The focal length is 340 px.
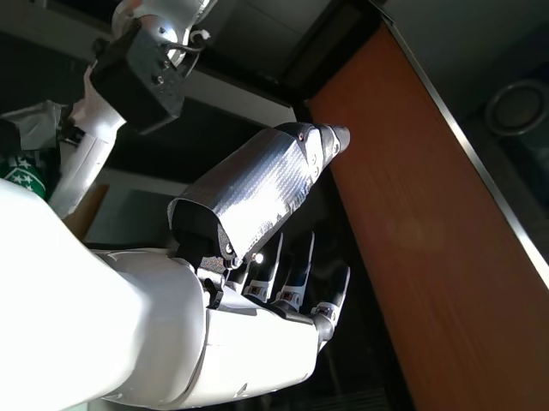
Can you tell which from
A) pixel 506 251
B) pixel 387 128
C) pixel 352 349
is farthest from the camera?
pixel 352 349

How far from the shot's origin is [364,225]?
2.253 feet

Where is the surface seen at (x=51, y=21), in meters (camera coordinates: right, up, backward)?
(-1.141, 0.942, -1.680)

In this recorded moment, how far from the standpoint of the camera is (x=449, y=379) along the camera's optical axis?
51.3 centimetres

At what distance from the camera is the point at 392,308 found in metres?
0.61

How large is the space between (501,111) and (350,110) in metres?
2.57

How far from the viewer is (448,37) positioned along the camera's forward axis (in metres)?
2.30

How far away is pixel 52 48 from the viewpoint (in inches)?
71.70

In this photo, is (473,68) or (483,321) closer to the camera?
(483,321)

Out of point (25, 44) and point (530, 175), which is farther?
point (530, 175)

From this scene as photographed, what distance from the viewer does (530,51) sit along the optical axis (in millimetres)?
2470

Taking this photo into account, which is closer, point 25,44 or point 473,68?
point 25,44

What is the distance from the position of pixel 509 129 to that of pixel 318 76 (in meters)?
2.49

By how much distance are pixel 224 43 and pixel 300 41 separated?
0.52 metres

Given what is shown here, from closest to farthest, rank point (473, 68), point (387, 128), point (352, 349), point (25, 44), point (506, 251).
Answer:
point (506, 251) < point (387, 128) < point (25, 44) < point (473, 68) < point (352, 349)

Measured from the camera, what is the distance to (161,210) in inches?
150.84

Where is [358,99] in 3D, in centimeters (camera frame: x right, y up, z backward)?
(18.1, 24.3, -75.0)

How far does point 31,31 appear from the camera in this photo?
1.71 meters

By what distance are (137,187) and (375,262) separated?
273.9cm

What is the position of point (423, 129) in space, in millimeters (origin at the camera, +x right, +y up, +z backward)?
(263, 142, -604)

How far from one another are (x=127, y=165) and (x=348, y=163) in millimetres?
2524

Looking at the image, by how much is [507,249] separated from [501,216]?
0.05 meters

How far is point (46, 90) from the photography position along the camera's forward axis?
2073mm
